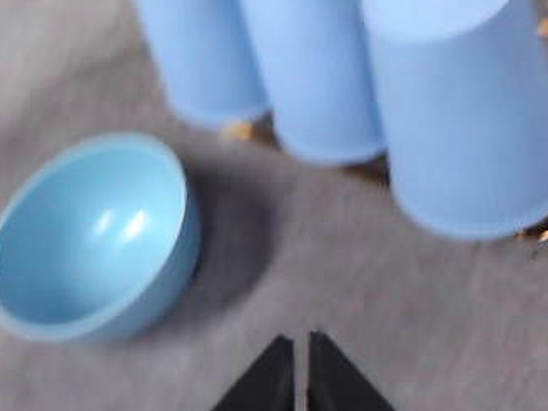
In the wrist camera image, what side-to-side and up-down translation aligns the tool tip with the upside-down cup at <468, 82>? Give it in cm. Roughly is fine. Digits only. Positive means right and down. (6, -1)
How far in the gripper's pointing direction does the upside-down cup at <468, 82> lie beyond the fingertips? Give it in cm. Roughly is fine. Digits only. 16
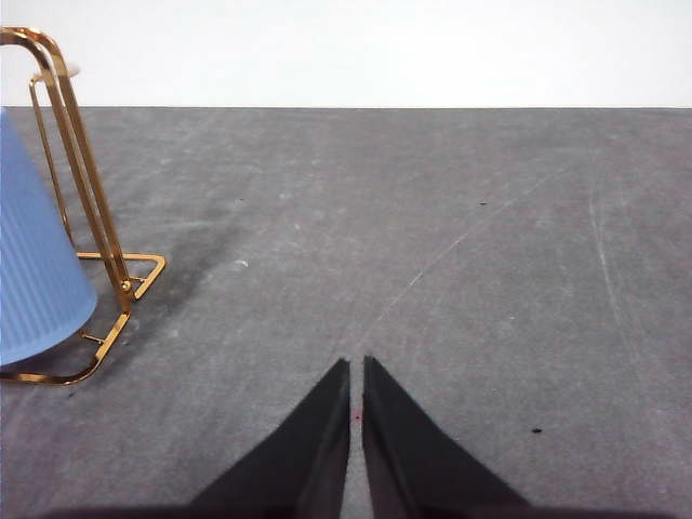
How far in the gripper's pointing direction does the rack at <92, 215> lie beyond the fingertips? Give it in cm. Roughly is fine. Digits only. 17
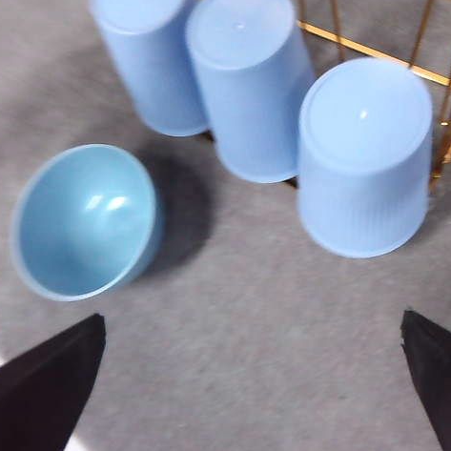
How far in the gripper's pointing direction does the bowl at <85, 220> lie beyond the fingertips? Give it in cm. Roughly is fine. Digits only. 24
